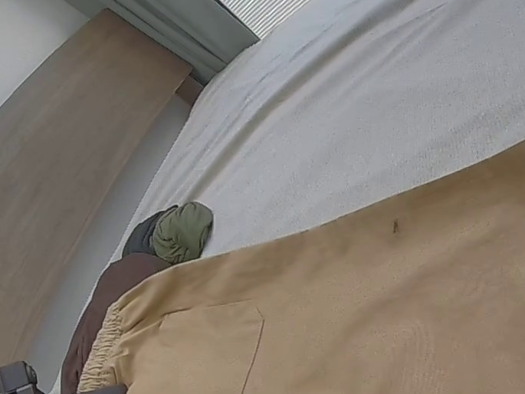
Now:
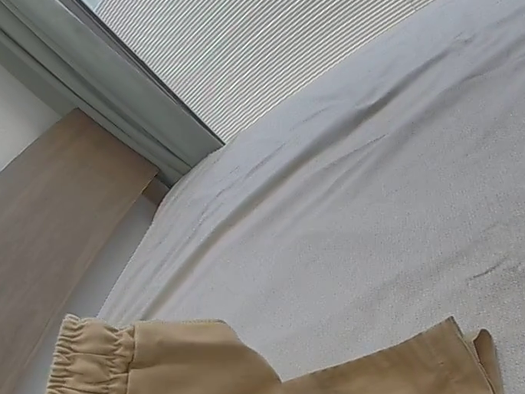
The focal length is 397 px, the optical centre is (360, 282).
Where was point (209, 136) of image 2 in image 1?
[245, 31]
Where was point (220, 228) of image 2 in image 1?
[268, 105]
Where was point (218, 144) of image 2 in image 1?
[254, 39]
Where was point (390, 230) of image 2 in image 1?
[464, 79]
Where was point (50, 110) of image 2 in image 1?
[78, 13]
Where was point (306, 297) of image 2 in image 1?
[374, 148]
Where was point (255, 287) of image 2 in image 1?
[313, 149]
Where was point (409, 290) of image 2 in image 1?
[492, 127]
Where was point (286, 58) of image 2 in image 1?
out of view
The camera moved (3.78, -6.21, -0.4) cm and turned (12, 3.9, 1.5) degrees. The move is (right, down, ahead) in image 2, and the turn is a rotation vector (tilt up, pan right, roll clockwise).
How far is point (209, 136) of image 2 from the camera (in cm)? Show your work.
Same point in image 1: (245, 31)
Lens distortion: too large to triangulate
Depth by eye ~ 129.4 cm
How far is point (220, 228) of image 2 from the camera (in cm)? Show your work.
Same point in image 1: (268, 105)
Lens distortion: too large to triangulate
Depth by eye ~ 66.1 cm
